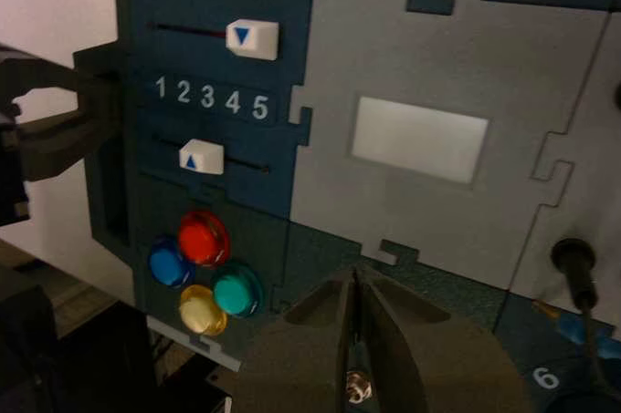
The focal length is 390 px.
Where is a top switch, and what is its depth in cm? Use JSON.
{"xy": [252, 34], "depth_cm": 15.0}
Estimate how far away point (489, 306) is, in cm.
15.7
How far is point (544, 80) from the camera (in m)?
0.127
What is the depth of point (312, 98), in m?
0.163
